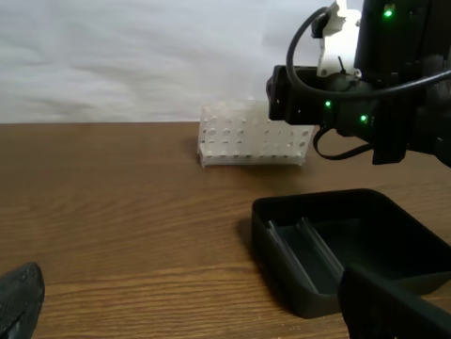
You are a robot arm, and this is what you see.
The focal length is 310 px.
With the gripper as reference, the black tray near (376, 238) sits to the right.
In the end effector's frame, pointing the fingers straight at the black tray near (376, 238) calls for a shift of 21.7 centimeters to the right and 16.8 centimeters down.
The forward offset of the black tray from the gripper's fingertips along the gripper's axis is 24.0 centimeters.
